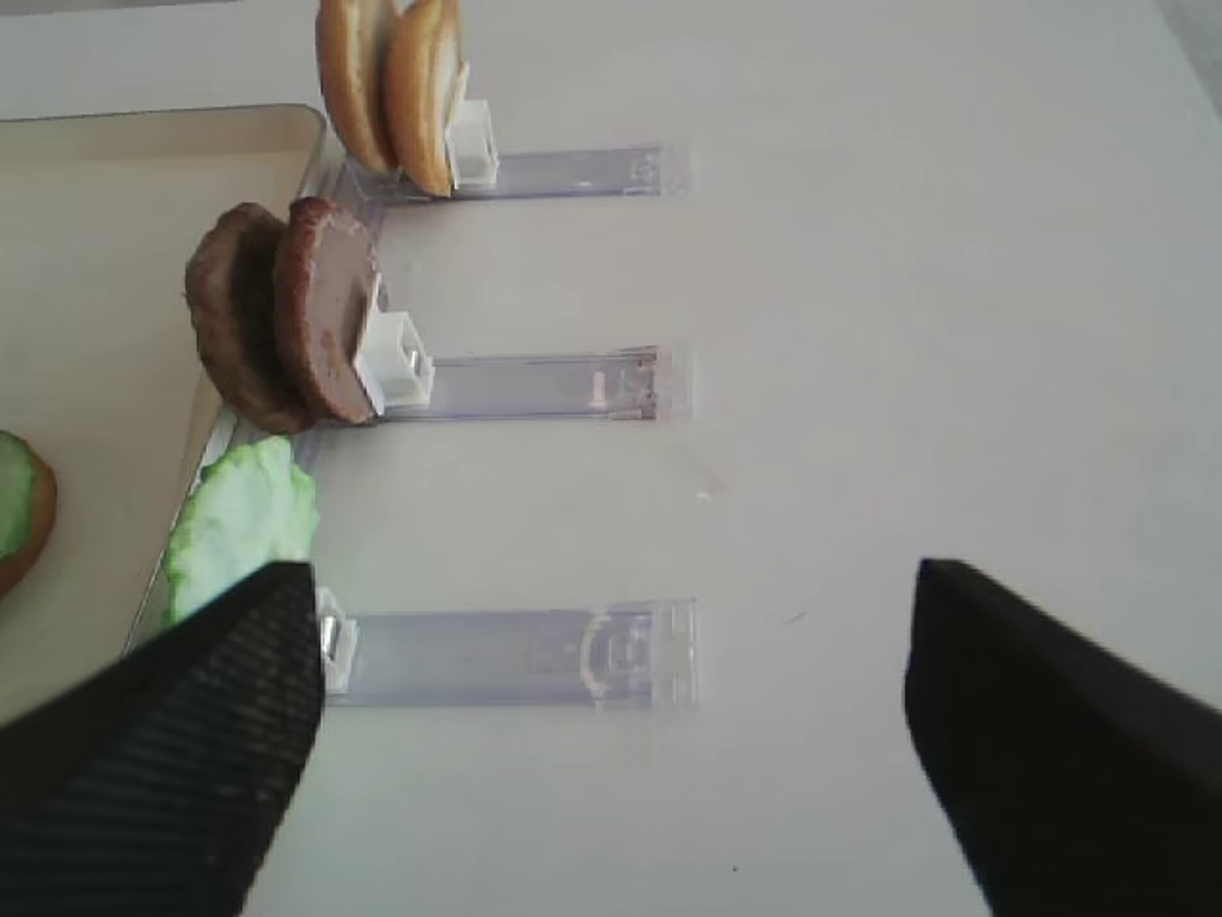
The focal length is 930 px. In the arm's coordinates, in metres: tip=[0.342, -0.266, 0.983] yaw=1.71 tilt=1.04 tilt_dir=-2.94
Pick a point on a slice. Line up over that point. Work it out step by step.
Slice: at (354, 77)
Spot straight below the gripper: (674, 908)
Gap right in the picture ≈ -0.114 m
Gap up in the picture ≈ 0.291 m
Picture right, in the arm's axes = (cos(yaw), sin(yaw)) = (cos(1.71), sin(1.71)) = (-0.139, 0.990)
Picture up, in the arm's axes = (-sin(yaw), cos(yaw)) = (-0.990, -0.139)
Move = gap right × picture right + gap up × picture up = -0.114 × (-0.139, 0.990) + 0.291 × (-0.990, -0.139) = (-0.272, -0.153) m
New position = tip + move = (0.342, -0.266) + (-0.272, -0.153) = (0.070, -0.419) m
Distance to move = √((-0.272)² + (-0.153)²) = 0.312 m
Already lined up (within 0.02 m)? 0.312 ≥ 0.02, so no
